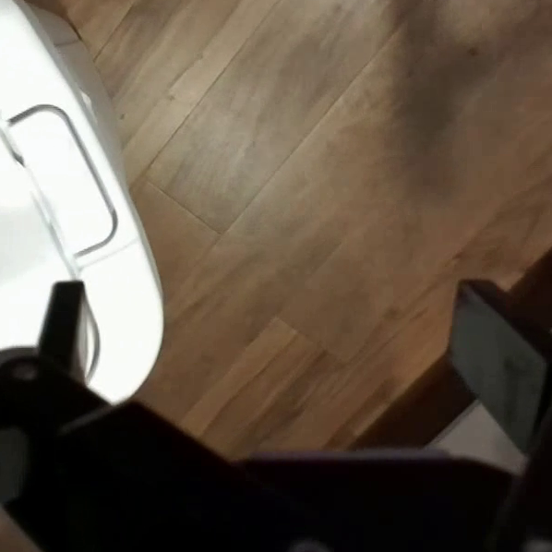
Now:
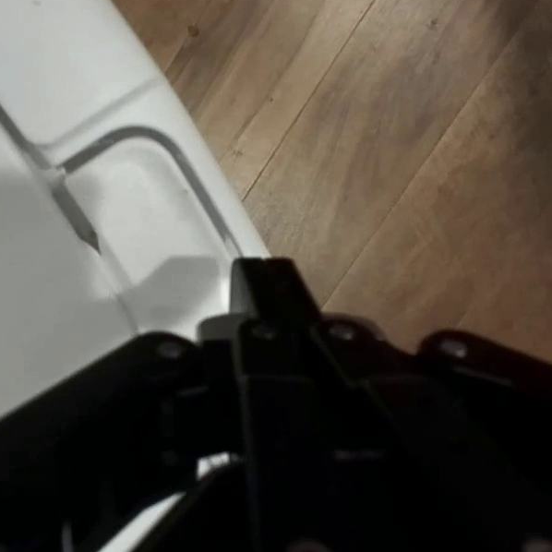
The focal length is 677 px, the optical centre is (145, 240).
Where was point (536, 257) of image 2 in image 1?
[398, 206]
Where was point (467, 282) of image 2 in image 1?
[342, 221]
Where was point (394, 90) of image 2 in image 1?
[301, 61]
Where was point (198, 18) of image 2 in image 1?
out of view
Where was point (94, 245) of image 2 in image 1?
[22, 165]
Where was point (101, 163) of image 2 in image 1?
[29, 123]
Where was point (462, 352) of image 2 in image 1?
on the gripper
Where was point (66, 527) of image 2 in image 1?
on the gripper
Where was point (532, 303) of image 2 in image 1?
[390, 242]
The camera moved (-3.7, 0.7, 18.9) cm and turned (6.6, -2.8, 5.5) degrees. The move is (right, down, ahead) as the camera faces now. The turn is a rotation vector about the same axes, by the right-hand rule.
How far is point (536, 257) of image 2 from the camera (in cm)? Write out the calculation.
In image 1: (398, 206)
Lens distortion: small
With the camera's turn undone = (398, 206) rotated by (-6.6, 2.8, -5.5) degrees = (435, 258)
Shift in x = 435 - 536 = -101 px
Pixels from centre = 435 - 145 = 290 px
Depth = (focal length * move right - pixels from centre * move ahead) / shift = (677 * (-3.7) - 290 * 18.9) / (-101) = (-2504.9 - 5481) / (-101) = -7985.9 / (-101) = 79.1 cm
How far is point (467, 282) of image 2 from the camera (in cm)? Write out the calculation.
In image 1: (342, 221)
Lens distortion: small
With the camera's turn undone = (342, 221) rotated by (-6.6, 2.8, -5.5) degrees = (380, 279)
Shift in x = 380 - 467 = -87 px
Pixels from centre = 380 - 145 = 235 px
Depth = (focal length * move right - pixels from centre * move ahead) / shift = (677 * (-3.7) - 235 * 18.9) / (-87) = (-2504.9 - 4441.5) / (-87) = -6946.4 / (-87) = 79.8 cm
